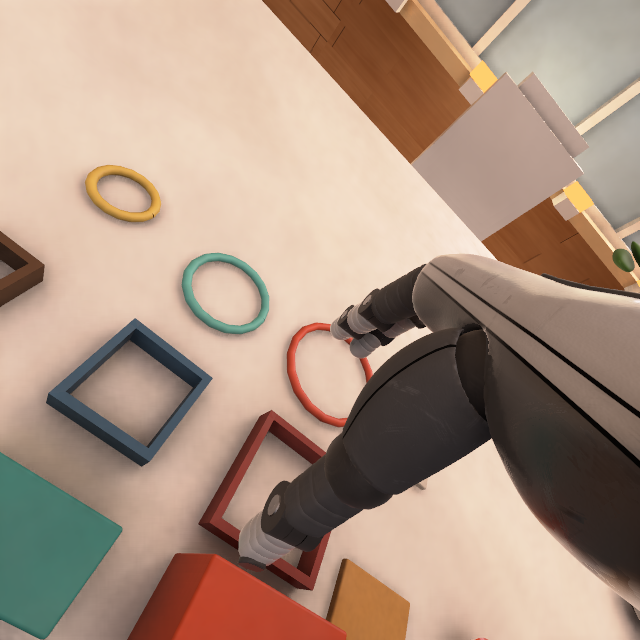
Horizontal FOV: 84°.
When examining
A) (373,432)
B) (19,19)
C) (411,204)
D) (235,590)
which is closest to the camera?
(373,432)

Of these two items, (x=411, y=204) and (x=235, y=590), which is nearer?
(x=235, y=590)

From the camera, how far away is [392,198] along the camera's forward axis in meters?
0.70

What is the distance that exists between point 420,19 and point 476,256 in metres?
1.89

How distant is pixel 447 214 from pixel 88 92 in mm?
734

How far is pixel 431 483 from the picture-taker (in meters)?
0.41

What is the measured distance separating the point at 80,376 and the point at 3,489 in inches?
2.98

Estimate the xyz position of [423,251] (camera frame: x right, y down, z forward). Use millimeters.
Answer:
(198, -131, 679)

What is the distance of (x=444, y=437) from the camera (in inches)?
3.20

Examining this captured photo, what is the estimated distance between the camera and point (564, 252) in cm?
214.6

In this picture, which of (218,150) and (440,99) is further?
(440,99)

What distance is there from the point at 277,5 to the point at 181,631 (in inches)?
98.11

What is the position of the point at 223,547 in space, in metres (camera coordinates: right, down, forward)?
(-0.069, 0.163, 0.254)

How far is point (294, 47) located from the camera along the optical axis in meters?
0.75

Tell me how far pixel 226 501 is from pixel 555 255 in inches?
98.52

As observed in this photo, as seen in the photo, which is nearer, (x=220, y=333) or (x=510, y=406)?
(x=510, y=406)

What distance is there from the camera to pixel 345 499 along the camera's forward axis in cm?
9.8

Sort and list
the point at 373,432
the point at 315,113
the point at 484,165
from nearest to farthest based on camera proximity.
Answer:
the point at 373,432 → the point at 315,113 → the point at 484,165

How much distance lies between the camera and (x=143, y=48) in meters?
0.45

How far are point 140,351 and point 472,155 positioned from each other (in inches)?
52.90

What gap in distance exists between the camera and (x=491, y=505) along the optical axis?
18.05 inches

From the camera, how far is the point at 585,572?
52.0 cm

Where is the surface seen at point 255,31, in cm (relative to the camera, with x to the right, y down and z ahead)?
(-12.1, -54.3, 66.8)
